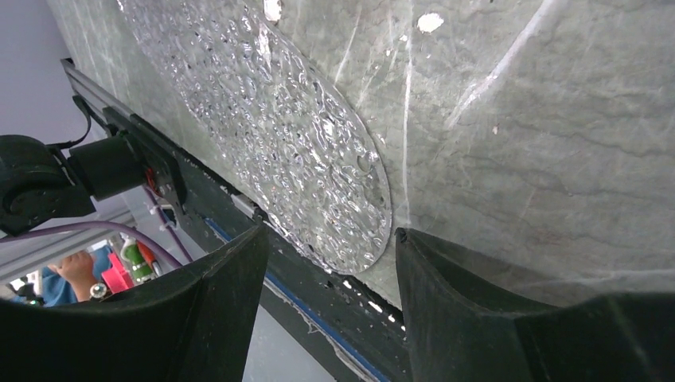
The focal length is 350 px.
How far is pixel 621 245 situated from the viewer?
0.301ft

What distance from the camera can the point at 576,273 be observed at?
0.340 feet

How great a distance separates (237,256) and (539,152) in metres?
0.094

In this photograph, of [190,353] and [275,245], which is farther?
[275,245]

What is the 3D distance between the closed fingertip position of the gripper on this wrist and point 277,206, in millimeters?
84

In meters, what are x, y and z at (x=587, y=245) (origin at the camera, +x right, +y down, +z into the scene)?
(0.070, 0.016, 0.098)

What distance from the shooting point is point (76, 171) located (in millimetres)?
349

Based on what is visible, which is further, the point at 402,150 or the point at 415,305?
the point at 402,150

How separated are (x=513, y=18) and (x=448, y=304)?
73 mm

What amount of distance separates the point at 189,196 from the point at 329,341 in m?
0.213

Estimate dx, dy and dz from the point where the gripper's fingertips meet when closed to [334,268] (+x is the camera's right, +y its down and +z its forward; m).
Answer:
(0.000, 0.028, 0.055)

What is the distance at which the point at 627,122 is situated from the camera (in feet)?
0.263

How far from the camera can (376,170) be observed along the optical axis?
14.5cm

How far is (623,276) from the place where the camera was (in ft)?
0.310

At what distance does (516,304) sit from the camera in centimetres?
6.7

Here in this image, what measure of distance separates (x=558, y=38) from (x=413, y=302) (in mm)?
82

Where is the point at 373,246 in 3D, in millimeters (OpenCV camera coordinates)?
(15, 28, 169)

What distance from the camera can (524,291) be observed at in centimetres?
11.9

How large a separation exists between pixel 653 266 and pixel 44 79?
74.1 centimetres

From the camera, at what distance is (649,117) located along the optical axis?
0.253 feet

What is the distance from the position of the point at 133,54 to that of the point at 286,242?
0.744ft

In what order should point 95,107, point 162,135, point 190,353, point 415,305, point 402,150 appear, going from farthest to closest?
point 95,107 → point 162,135 → point 402,150 → point 415,305 → point 190,353

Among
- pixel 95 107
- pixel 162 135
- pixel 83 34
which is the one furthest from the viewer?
pixel 95 107

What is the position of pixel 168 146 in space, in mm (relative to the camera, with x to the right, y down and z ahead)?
(-174, -42, 341)

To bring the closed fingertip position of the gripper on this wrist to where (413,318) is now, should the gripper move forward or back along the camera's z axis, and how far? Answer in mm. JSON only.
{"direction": "back", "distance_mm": 41}

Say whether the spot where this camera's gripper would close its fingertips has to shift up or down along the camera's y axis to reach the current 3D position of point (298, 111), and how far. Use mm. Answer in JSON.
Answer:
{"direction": "up", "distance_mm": 56}

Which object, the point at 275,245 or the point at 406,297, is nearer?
the point at 406,297
